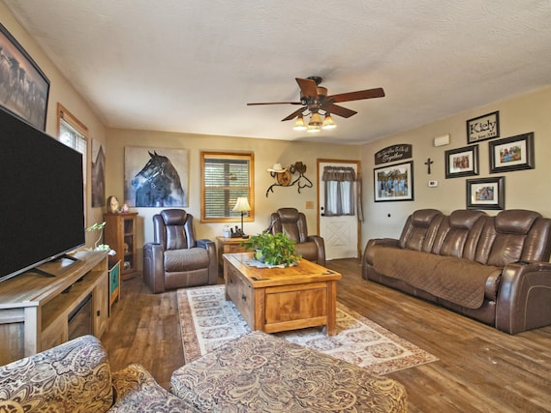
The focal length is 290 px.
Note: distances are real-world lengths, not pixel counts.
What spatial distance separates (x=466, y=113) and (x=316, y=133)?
2211 millimetres

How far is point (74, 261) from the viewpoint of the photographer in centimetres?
203

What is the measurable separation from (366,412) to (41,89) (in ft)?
9.58

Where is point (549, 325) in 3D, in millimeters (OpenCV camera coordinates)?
(2571, 1118, 2774)

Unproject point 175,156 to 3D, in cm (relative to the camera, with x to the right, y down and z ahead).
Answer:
(-171, -86, 496)

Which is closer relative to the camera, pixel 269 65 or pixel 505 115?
pixel 269 65

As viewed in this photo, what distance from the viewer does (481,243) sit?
133 inches

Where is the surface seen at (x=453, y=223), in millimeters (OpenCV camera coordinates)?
(2280, 222, 3767)

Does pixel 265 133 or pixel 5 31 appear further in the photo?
pixel 265 133

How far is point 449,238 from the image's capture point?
3.74 metres

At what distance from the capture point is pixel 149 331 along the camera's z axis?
8.62 ft

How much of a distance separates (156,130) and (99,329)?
11.3 feet

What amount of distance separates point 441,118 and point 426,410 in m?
3.97

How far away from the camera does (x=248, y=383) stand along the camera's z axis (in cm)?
106

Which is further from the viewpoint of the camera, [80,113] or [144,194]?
[144,194]

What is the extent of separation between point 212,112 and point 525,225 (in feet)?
12.5

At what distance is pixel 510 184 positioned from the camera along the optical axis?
3494mm

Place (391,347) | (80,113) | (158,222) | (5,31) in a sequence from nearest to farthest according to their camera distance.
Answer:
(5,31), (391,347), (80,113), (158,222)

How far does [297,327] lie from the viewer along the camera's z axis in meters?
2.45

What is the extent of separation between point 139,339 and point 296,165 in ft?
13.2

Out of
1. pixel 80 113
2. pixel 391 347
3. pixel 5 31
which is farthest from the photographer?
pixel 80 113

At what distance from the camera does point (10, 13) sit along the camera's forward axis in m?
1.82

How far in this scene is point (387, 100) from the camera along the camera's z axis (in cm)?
349
